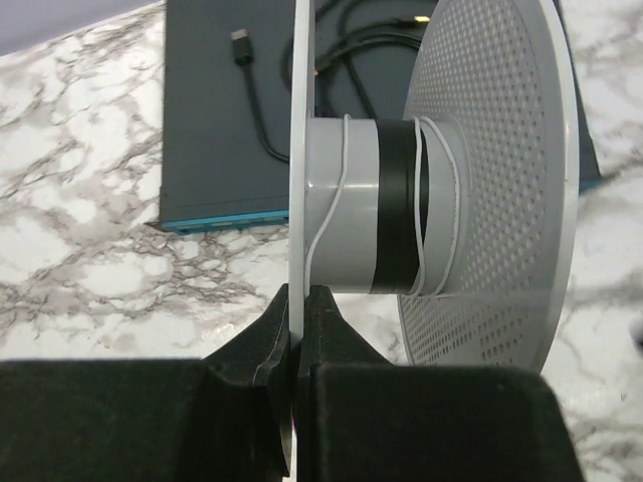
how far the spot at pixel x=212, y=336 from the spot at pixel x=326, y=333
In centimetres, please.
36.7
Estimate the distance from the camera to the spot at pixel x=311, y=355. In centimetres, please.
8.1
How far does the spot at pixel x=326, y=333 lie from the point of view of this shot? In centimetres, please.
9.5
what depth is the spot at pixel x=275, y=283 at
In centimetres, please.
43.4
